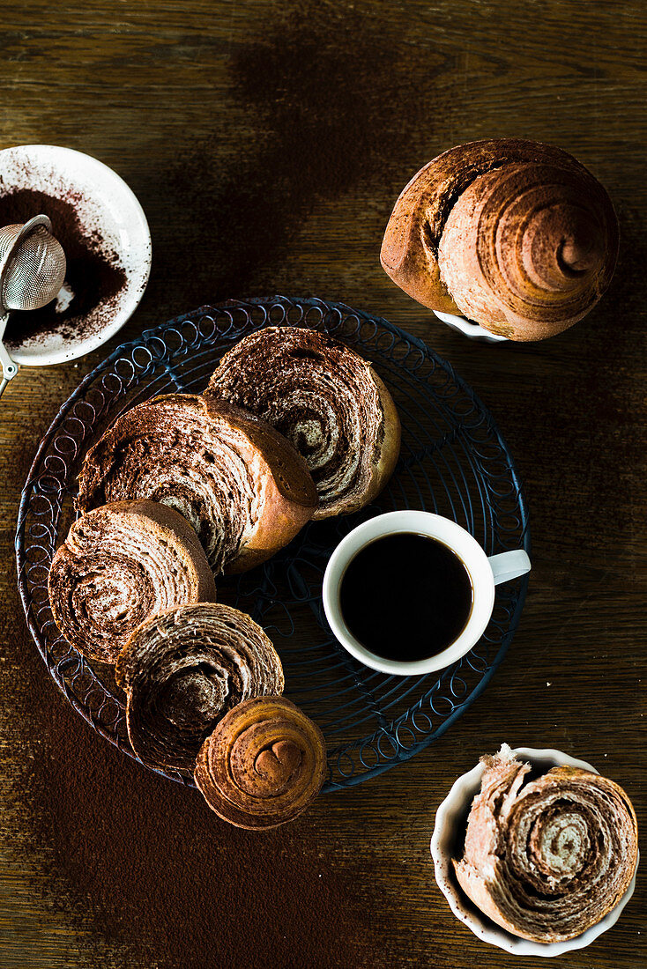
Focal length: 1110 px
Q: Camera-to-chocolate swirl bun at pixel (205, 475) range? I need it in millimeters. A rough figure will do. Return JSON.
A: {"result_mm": 539}
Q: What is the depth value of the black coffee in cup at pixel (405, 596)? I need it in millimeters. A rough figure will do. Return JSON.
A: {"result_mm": 540}
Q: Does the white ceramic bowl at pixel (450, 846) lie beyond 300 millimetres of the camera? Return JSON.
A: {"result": true}
